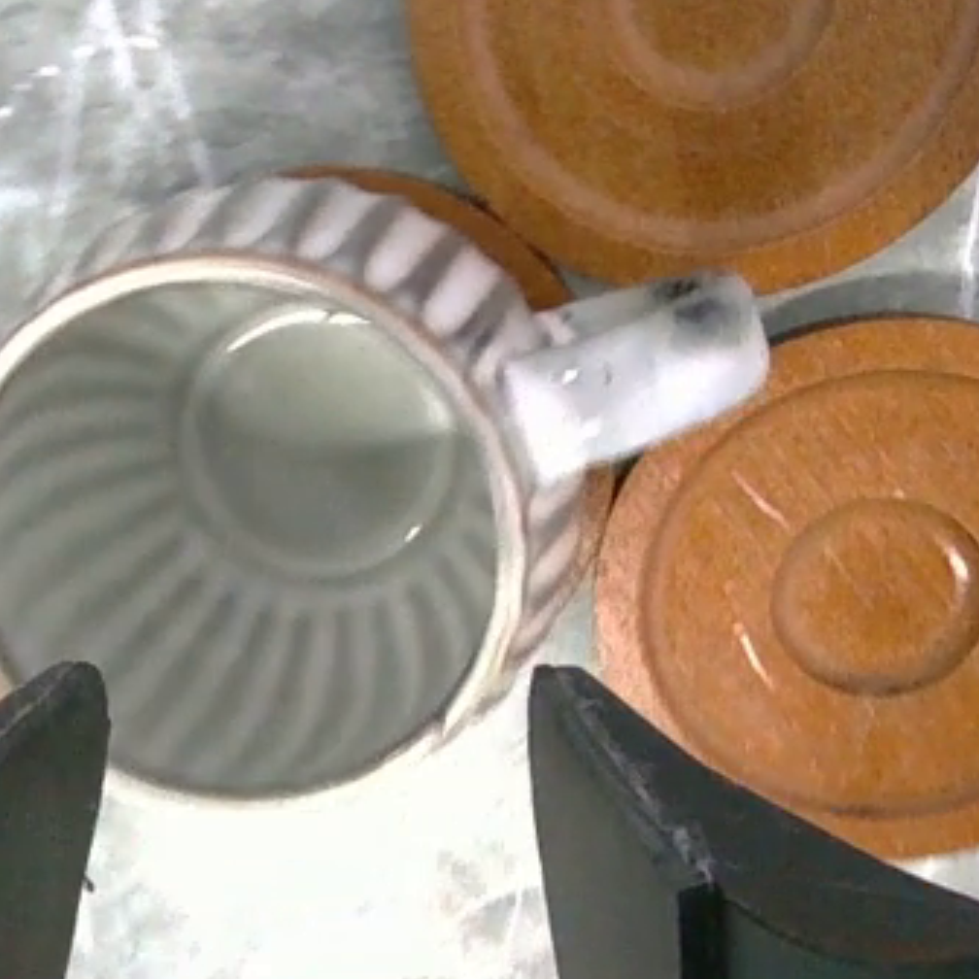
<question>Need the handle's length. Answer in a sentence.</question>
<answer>Measured along its longest side, the handle is about 3.7 centimetres.</answer>
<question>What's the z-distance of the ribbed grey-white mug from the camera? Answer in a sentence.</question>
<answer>The ribbed grey-white mug appears at a camera distance of 25.5 centimetres.</answer>
